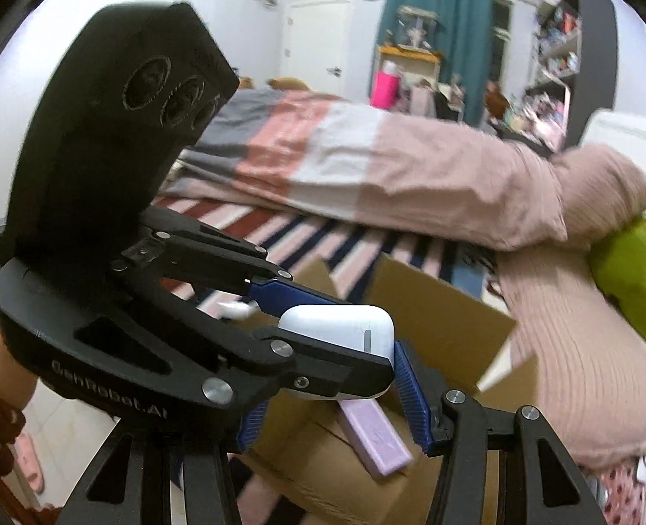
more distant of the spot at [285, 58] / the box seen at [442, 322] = The spot at [285, 58]
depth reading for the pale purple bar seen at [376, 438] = 22.0 centimetres
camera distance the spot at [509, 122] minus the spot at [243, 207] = 45.9 centimetres
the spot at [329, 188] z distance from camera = 55.4 centimetres
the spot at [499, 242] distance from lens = 43.6 centimetres
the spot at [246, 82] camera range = 74.4 centimetres
